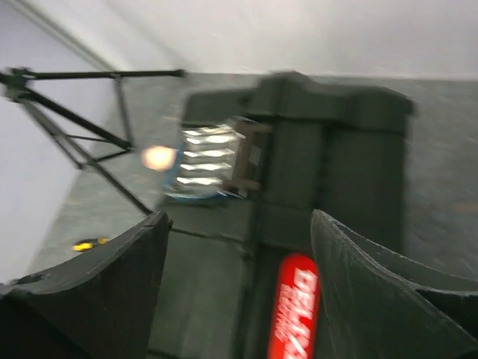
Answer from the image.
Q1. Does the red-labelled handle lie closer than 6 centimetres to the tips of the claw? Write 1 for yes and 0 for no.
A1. 0

